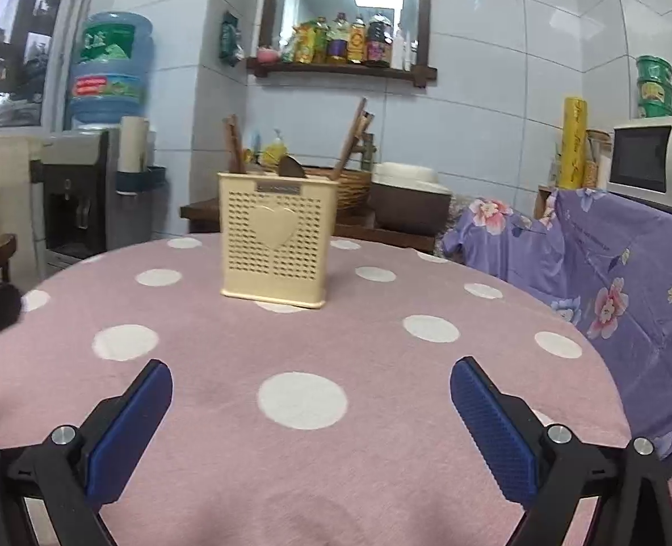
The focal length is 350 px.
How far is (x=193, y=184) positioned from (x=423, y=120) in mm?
910

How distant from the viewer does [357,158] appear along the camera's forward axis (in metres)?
1.337

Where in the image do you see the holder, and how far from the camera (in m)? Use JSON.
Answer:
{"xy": [280, 242], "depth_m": 0.404}

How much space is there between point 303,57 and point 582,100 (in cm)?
108.6

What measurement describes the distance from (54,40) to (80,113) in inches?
14.84

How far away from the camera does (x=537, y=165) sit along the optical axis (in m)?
1.239

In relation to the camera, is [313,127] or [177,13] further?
[313,127]

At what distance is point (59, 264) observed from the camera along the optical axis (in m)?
0.911

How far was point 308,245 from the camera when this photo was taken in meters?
0.405

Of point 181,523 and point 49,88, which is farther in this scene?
point 49,88

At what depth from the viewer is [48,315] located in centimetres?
29.9

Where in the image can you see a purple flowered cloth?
(652, 293)

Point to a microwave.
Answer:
[652, 159]

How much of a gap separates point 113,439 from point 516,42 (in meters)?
1.650

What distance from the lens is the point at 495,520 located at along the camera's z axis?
0.154 m

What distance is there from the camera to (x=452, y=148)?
50.53 inches

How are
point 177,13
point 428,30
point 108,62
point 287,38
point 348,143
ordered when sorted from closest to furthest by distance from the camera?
point 348,143, point 108,62, point 177,13, point 428,30, point 287,38

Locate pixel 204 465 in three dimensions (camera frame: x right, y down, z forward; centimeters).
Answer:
(-7.8, 12.0, 18.0)

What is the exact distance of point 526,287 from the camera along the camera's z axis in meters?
0.881

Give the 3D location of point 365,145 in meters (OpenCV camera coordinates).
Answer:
(0.117, -0.479, 1.249)
